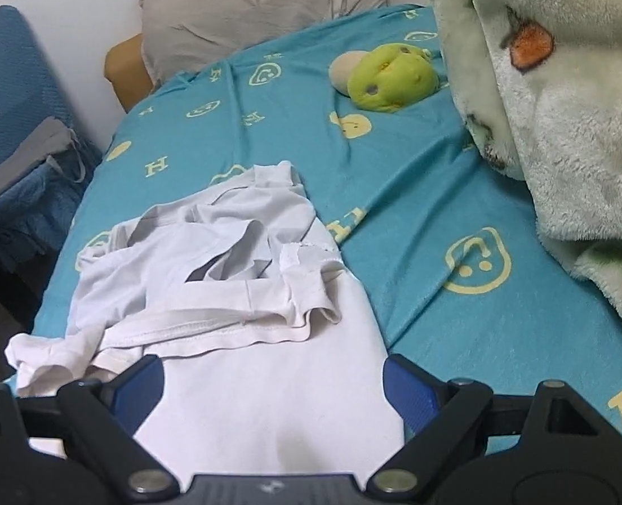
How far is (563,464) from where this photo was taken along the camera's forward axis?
0.054 meters

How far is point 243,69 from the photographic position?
912 mm

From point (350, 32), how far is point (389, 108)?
18.85 inches

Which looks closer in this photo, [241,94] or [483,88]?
[483,88]

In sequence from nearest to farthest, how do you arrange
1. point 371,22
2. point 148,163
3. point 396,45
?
point 396,45 → point 148,163 → point 371,22

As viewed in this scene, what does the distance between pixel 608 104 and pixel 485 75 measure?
0.171 m

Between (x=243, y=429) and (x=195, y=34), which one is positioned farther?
(x=195, y=34)

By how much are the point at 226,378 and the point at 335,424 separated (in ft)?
0.259

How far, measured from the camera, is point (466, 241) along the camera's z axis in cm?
34.2

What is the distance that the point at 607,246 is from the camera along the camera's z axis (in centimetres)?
25.3

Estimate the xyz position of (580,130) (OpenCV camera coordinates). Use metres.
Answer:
(0.181, -0.081, 0.229)

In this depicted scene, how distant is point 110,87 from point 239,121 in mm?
818

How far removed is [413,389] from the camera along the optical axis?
0.112m

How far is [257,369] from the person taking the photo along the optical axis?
0.875 feet

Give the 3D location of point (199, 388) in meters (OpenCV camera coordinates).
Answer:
(-0.074, 0.091, 0.264)

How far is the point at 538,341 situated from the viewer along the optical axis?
26.1cm

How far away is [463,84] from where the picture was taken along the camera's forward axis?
0.381 m

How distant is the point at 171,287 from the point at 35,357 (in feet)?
0.418

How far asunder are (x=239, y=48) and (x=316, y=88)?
421 mm

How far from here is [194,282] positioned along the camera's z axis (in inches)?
12.63

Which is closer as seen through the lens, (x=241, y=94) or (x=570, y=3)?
(x=570, y=3)

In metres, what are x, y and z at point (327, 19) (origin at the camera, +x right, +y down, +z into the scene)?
(0.052, -0.597, 0.959)

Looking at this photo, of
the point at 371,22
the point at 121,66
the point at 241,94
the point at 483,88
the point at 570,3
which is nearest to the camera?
the point at 570,3
